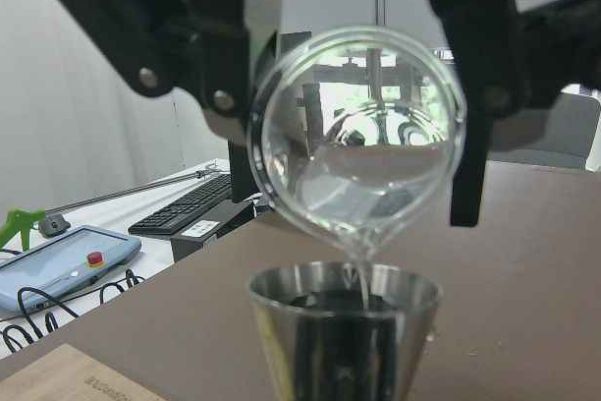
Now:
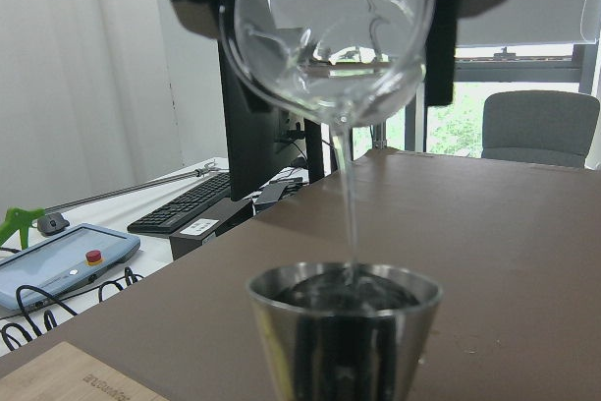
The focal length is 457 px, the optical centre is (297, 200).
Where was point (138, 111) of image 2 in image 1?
[139, 113]
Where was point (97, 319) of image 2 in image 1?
[98, 321]
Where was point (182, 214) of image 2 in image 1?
[182, 216]
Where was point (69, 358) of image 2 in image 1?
[70, 360]
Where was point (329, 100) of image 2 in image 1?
moved
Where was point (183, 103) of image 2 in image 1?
[183, 105]
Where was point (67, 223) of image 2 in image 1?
[68, 225]
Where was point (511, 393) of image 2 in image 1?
[512, 395]
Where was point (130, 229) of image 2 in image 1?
[131, 231]
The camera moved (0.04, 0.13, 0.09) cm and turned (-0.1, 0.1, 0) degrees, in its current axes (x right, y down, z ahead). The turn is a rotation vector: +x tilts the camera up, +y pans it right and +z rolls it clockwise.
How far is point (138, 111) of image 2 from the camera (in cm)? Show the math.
Match in image 1: (139, 113)
Lens distortion: small
With the camera's turn undone = (139, 113) rotated by (0.1, -0.1, 0) degrees = (138, 112)
Parallax in y = 112 − 111 = 1 px, too small to triangulate
Depth ≈ 243.3 cm
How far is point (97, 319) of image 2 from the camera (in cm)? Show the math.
Match in image 1: (98, 321)
Lens distortion: small
With the camera's turn undone = (98, 321) rotated by (0.1, -0.1, 0) degrees = (97, 320)
Parallax in y = 320 − 319 = 1 px, too small to triangulate
Depth ≈ 62.5 cm
